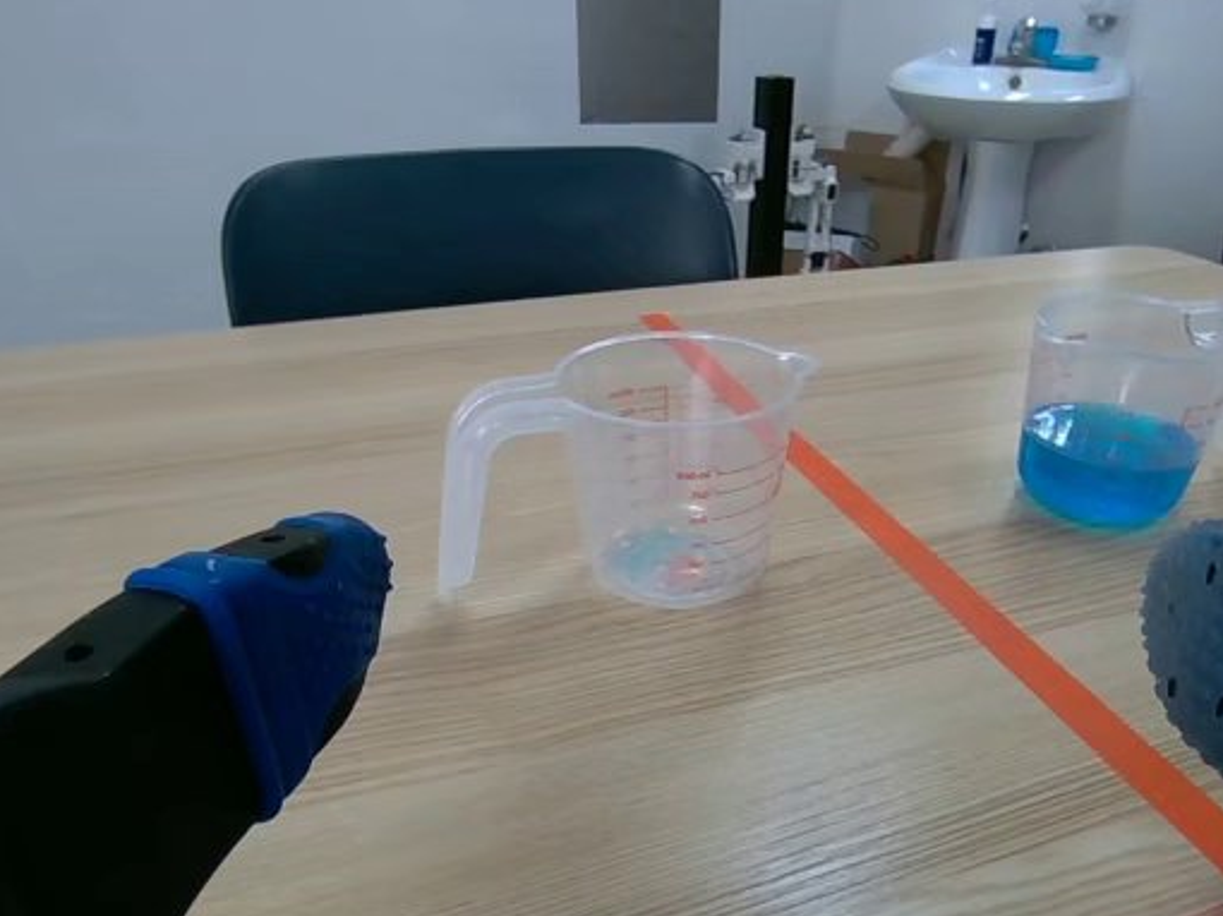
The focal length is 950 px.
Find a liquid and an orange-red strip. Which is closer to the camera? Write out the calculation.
Liquid: at (1097, 461), depth ~ 41.4 cm
Orange-red strip: at (1193, 814), depth ~ 28.8 cm
Compare the depths: 28.8 < 41.4
Closer to the camera: orange-red strip
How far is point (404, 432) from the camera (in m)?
0.508
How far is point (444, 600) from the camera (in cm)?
37.6
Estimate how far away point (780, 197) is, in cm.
205.7
